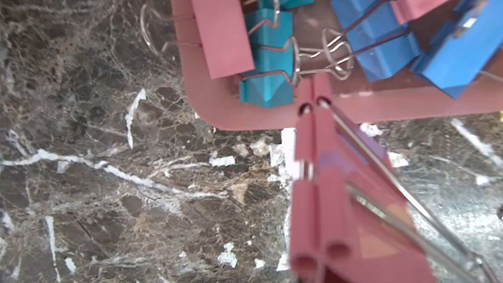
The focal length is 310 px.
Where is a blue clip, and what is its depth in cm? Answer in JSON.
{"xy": [468, 39], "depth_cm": 15.0}
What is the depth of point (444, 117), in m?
0.191
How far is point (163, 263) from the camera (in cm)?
23.9
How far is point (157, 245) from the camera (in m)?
0.236
